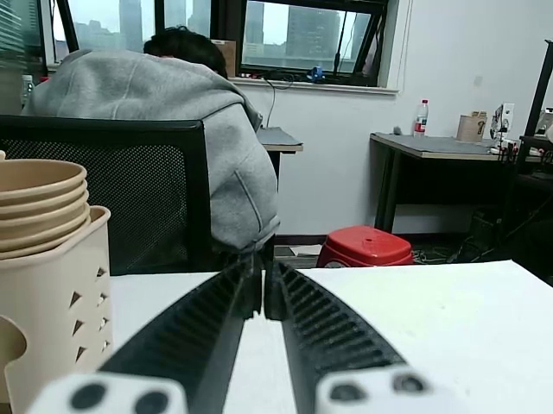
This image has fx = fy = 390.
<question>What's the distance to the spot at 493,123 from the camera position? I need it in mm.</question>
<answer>The depth is 1389 mm.</answer>
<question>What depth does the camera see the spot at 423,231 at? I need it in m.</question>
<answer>1.567 m.</answer>
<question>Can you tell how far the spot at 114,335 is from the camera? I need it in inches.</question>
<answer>Roughly 13.3 in from the viewpoint.</answer>
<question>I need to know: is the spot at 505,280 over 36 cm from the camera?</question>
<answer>yes</answer>
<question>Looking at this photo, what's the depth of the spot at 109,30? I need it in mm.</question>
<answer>The camera is 1489 mm from the spot at 109,30.</answer>
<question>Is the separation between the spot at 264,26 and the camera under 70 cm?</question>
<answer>no</answer>
